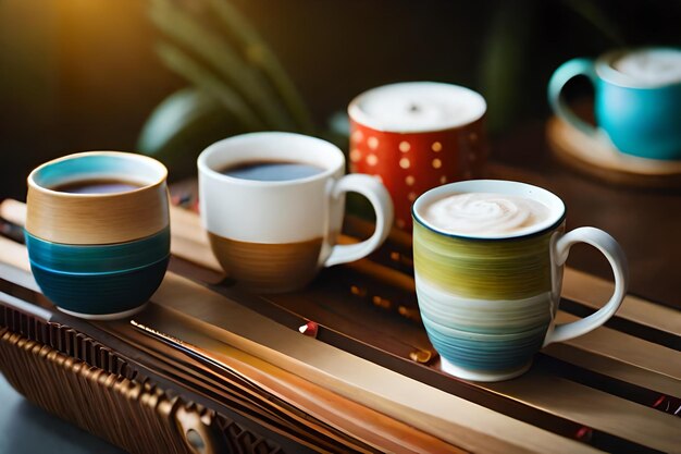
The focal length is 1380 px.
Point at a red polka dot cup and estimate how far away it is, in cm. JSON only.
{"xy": [417, 138], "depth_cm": 89.6}
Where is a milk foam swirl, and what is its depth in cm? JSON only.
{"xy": [485, 213], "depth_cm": 75.7}
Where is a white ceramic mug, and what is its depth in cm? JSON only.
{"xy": [283, 210], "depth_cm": 83.7}
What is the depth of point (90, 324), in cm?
82.9
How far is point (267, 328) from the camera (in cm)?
82.7
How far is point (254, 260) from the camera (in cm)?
85.4
